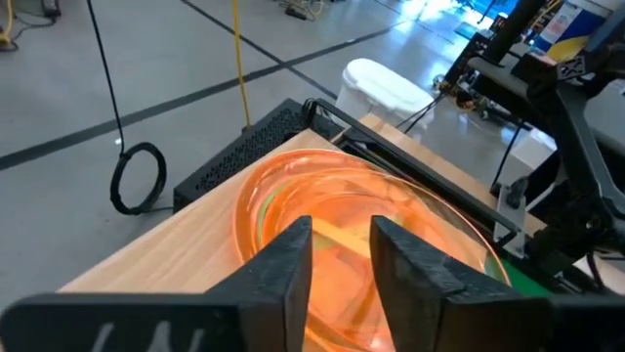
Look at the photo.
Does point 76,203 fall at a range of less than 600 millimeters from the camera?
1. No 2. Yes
1.
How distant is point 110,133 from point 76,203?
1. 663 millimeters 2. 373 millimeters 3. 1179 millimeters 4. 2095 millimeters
2.
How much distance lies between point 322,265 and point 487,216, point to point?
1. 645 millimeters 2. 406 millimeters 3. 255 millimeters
2.
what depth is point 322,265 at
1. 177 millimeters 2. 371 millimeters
1.
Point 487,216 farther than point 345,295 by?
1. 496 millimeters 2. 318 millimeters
2.
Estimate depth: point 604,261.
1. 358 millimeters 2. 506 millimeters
2.
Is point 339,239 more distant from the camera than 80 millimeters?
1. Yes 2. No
1.
